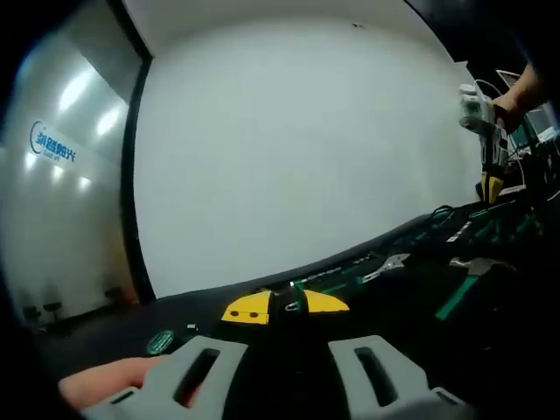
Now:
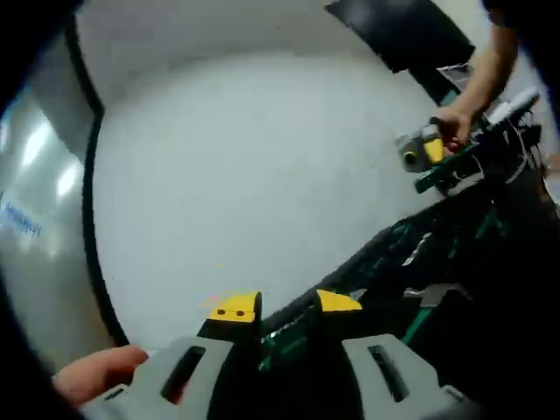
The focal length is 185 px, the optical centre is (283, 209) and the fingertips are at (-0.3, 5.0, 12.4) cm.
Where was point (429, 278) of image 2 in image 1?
[474, 253]
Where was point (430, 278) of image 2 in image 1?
[475, 253]
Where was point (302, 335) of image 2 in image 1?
[339, 284]
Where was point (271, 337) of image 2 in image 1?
[302, 282]
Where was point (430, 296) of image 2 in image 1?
[477, 267]
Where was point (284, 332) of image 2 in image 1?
[320, 278]
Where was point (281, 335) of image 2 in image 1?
[315, 280]
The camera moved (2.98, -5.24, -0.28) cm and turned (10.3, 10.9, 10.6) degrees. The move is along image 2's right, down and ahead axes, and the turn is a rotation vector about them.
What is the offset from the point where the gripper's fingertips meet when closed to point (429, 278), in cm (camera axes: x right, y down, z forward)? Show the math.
Match in image 1: (474, 253)
Lens distortion: too large to triangulate
Depth by eye ~ 16.4 cm
Right of the camera ~ 17.9 cm
Down from the camera ~ 8.5 cm
From the fingertips = (right, down, depth) - fingertips = (17.9, 8.5, 16.4) - (-0.3, 5.0, 12.4) = (18.2, 3.5, 4.0) cm
Is that point where the fingertips would close? no
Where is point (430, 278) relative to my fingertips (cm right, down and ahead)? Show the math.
Match in image 1: (475, 253)
Lens distortion: too large to triangulate
Depth by eye ~ 16.3 cm
Right of the camera ~ 18.0 cm
Down from the camera ~ 8.5 cm
From the fingertips = (right, down, depth) - fingertips = (18.0, 8.5, 16.3) - (-0.3, 5.0, 12.4) = (18.3, 3.5, 3.9) cm
Is that point where the fingertips would close? no
